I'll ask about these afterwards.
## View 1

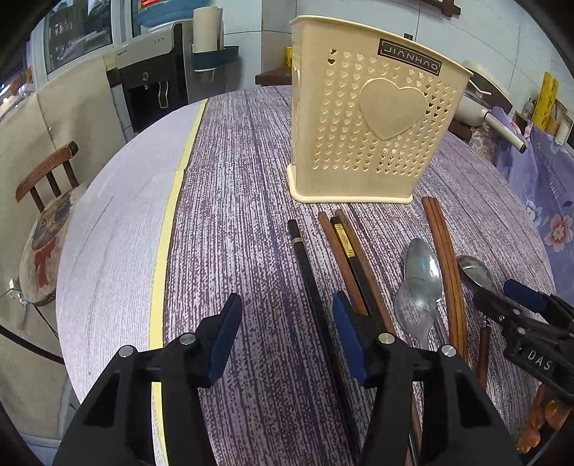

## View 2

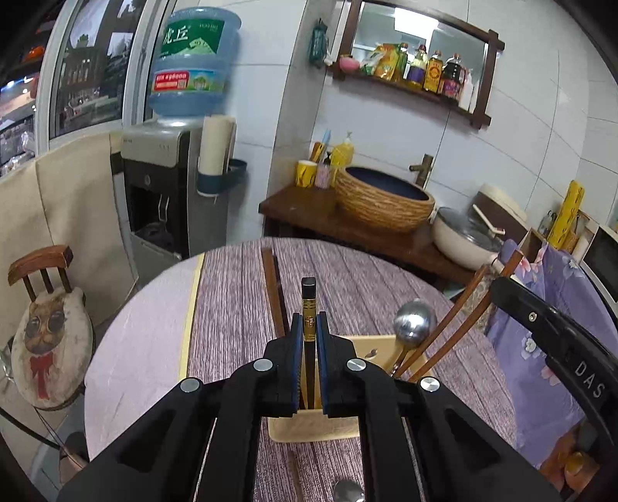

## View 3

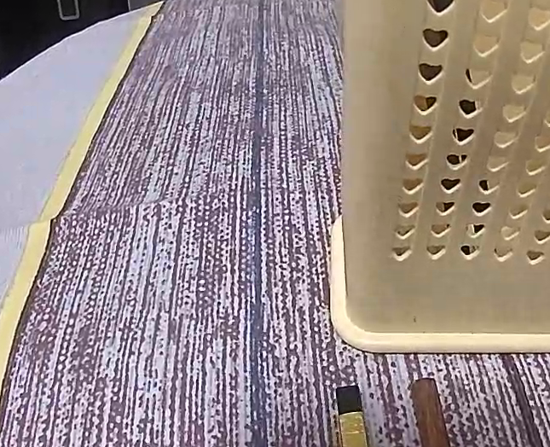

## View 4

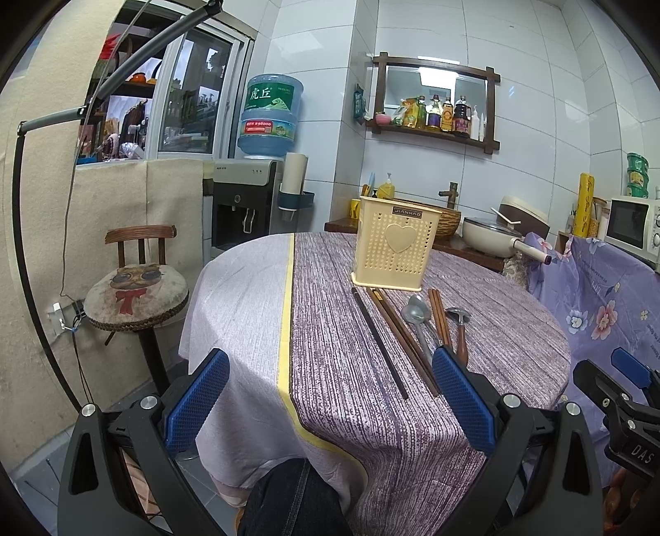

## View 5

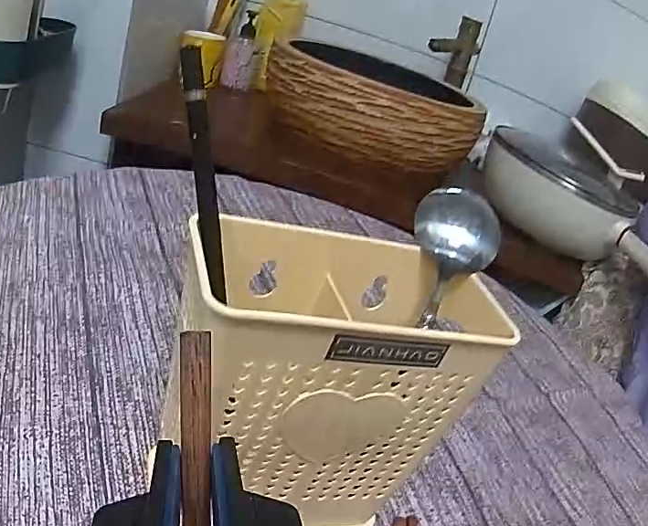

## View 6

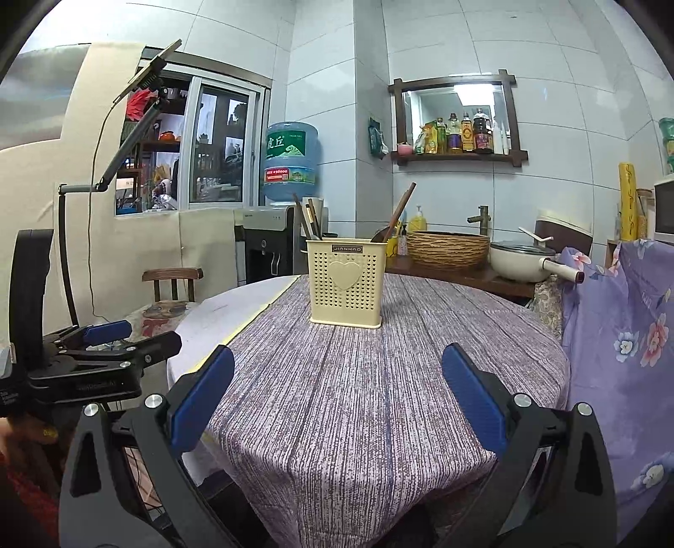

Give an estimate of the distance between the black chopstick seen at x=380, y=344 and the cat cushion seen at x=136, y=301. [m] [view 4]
0.543 metres.

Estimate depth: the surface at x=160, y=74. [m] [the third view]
0.311 metres.

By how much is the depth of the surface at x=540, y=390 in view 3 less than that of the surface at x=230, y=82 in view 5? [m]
0.935 metres.

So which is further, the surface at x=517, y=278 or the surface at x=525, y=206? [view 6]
The surface at x=525, y=206.

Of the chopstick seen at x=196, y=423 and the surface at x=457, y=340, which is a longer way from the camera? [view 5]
The surface at x=457, y=340.

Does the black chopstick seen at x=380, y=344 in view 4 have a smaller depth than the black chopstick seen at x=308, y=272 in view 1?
No.

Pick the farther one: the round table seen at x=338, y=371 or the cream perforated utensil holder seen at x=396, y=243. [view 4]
The cream perforated utensil holder.

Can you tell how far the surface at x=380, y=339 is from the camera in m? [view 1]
0.072 metres.

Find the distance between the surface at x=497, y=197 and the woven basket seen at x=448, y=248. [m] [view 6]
0.529 metres.

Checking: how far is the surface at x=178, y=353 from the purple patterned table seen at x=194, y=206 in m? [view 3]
0.068 metres.

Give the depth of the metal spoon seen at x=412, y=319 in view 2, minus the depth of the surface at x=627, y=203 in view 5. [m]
-0.601 metres.

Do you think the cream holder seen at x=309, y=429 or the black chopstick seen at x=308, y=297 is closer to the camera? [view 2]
The black chopstick.

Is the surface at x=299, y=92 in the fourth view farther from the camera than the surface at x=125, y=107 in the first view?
Yes.

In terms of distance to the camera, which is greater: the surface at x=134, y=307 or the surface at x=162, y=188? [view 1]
The surface at x=162, y=188.

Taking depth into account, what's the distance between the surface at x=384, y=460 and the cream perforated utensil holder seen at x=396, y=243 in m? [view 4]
0.336 metres.

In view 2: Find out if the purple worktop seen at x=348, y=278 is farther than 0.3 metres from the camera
Yes.

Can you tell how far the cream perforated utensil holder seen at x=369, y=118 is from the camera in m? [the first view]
0.131 metres.

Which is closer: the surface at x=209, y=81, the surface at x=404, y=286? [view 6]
The surface at x=404, y=286.

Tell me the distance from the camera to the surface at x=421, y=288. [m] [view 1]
0.131 metres.

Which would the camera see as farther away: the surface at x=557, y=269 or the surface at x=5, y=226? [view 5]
The surface at x=557, y=269.

